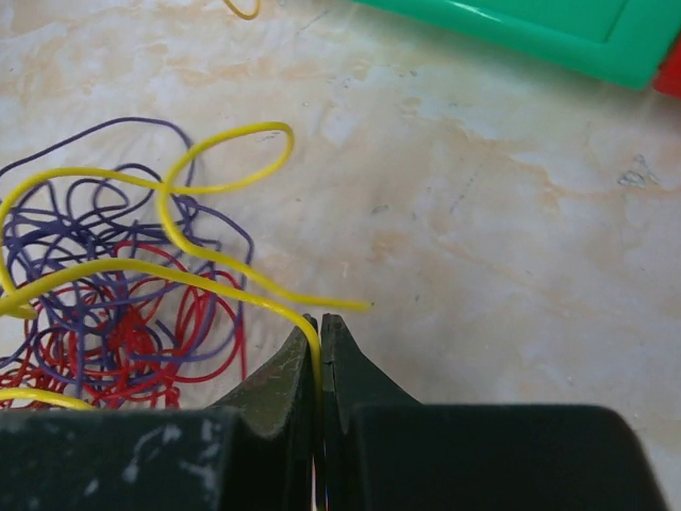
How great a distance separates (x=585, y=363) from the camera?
0.483ft

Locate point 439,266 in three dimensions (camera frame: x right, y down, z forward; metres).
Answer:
(0.036, 0.004, 0.168)

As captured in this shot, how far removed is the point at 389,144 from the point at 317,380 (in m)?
0.11

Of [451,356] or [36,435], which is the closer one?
[36,435]

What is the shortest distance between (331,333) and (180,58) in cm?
17.4

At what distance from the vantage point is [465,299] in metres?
0.16

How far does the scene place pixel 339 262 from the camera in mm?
179

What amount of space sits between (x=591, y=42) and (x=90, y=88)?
23.2 cm

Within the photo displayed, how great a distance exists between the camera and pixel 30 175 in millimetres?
240

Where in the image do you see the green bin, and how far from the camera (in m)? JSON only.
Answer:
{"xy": [522, 36], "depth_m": 0.146}

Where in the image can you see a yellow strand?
(150, 272)

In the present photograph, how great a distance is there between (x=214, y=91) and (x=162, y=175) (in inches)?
1.83

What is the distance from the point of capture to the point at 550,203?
0.528 feet

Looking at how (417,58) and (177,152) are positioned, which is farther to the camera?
(177,152)

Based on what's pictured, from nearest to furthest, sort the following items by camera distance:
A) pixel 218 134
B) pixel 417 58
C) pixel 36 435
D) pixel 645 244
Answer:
1. pixel 36 435
2. pixel 645 244
3. pixel 417 58
4. pixel 218 134

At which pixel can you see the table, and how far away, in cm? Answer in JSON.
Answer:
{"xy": [544, 245], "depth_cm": 15.9}

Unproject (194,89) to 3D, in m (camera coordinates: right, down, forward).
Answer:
(-0.070, -0.079, 0.219)

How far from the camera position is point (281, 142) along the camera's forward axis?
7.81 inches

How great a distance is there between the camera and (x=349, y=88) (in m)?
0.19

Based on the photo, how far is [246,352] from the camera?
0.18 metres
